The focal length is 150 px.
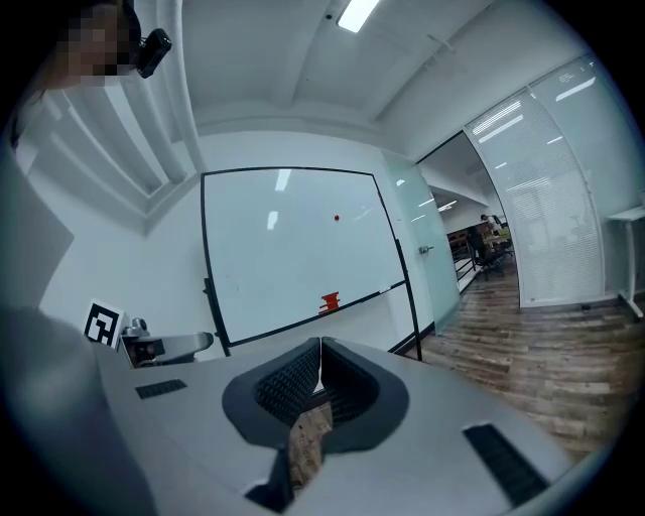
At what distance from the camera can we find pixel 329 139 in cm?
143.2

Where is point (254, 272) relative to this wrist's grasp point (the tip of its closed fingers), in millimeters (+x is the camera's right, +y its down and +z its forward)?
(-315, -7, 584)

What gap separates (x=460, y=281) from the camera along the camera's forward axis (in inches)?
98.65

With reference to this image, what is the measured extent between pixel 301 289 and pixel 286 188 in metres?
0.57

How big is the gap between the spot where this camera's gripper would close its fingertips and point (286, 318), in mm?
664

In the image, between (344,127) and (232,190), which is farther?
(344,127)

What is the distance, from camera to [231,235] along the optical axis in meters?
0.67

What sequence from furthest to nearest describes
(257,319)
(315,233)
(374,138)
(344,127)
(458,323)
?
1. (374,138)
2. (344,127)
3. (458,323)
4. (315,233)
5. (257,319)

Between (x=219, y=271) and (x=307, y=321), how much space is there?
0.49m

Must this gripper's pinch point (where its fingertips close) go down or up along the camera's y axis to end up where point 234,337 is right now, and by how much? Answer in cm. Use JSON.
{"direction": "down", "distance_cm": 28.8}

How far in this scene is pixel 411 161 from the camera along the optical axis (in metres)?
1.89

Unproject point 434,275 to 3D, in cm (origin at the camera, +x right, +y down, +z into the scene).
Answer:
(134.7, 15.2, 158.3)

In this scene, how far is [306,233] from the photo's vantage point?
0.82 meters

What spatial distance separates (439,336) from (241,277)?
2021mm

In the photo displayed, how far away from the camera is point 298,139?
1.29m

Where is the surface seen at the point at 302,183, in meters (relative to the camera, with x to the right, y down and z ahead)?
(-0.117, -0.479, 0.861)

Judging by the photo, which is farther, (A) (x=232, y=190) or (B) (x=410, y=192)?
(B) (x=410, y=192)

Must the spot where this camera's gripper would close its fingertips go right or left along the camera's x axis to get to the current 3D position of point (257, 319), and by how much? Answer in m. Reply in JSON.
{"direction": "left", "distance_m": 0.296}

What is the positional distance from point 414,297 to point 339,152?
1772 millimetres

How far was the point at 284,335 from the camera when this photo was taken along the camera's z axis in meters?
0.99

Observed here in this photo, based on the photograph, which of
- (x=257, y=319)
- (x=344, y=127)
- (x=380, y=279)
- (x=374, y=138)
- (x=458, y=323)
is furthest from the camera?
(x=374, y=138)

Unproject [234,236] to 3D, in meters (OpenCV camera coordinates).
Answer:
(-0.427, -0.129, 0.677)

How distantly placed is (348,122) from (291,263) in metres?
2.32

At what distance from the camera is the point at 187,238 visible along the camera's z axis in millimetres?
856

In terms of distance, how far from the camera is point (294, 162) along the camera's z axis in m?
1.23

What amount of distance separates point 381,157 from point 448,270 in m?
1.75

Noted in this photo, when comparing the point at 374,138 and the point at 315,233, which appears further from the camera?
the point at 374,138
